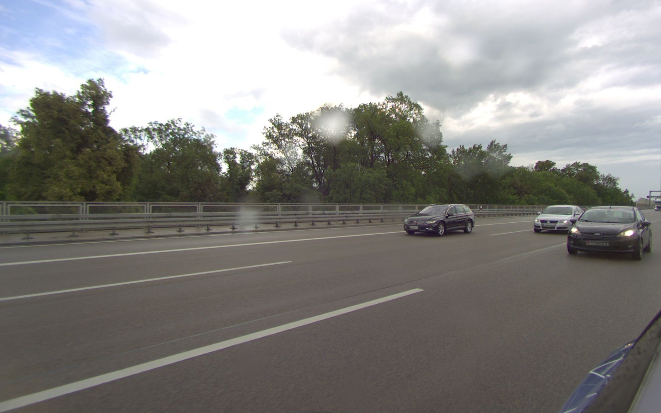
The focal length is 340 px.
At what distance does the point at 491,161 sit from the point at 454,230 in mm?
35010

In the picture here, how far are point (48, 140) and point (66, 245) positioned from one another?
973 inches

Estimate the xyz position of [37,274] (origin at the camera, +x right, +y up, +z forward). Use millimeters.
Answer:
(-5736, -1364, 6779)

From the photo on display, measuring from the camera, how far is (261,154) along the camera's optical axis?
50714 mm

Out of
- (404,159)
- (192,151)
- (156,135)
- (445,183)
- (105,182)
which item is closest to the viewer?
(105,182)

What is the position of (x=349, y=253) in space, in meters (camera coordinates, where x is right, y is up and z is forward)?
(0.69, -1.42, 9.87)

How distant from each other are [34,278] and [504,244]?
13.3 meters

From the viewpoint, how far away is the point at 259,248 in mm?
10705

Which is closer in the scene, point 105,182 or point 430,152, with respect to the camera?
point 105,182

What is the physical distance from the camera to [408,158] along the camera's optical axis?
142 feet

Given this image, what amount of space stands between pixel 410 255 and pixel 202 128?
52.9 meters

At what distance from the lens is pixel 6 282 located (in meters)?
6.15

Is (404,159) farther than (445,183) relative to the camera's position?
No

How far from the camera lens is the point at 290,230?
1805 centimetres

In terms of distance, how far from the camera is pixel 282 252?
10015 millimetres

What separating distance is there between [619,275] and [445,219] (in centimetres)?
918

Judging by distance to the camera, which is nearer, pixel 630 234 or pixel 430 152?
pixel 630 234

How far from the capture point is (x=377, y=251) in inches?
410

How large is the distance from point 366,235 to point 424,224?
2.85 m

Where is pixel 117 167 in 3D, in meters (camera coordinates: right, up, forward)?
(-19.24, 3.15, 31.51)

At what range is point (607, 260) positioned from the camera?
355 inches

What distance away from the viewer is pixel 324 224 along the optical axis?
68.4 feet

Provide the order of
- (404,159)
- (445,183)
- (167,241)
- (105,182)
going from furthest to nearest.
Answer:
1. (445,183)
2. (404,159)
3. (105,182)
4. (167,241)
